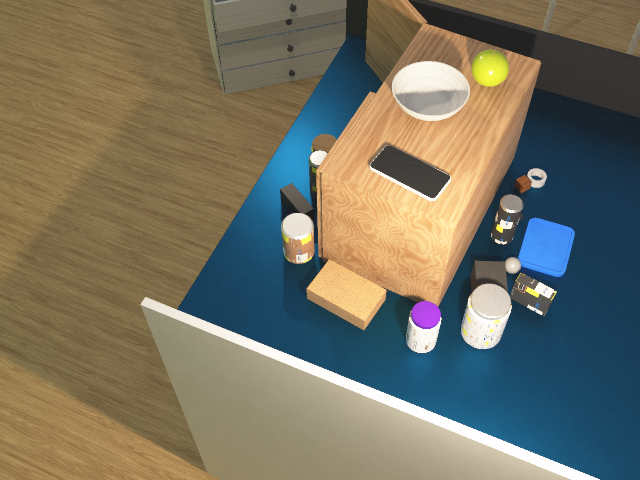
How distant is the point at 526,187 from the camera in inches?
77.35

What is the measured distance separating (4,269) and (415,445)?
1.97 m

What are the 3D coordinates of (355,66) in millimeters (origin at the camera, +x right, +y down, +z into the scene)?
(101, -492, 2239)

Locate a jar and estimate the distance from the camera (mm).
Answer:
(486, 316), 1618 mm

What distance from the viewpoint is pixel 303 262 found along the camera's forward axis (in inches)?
73.11

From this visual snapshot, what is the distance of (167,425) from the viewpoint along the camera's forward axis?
261.8 cm

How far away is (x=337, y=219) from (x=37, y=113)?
220.4cm

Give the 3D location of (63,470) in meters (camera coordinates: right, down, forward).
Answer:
(-0.823, 0.740, 2.536)

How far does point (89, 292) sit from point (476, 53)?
175.6cm

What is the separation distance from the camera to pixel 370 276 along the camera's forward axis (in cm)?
181.4

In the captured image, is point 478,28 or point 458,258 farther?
point 478,28

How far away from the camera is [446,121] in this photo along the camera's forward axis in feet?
5.50

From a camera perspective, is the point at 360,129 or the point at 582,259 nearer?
the point at 360,129

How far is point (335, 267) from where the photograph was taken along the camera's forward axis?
1.80 metres

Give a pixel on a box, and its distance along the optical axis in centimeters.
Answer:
[532, 294], 174.1 centimeters

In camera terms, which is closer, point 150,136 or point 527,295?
point 527,295

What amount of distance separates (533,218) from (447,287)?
11.71 inches

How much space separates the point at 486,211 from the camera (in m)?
1.94

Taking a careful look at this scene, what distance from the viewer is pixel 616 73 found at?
6.681ft
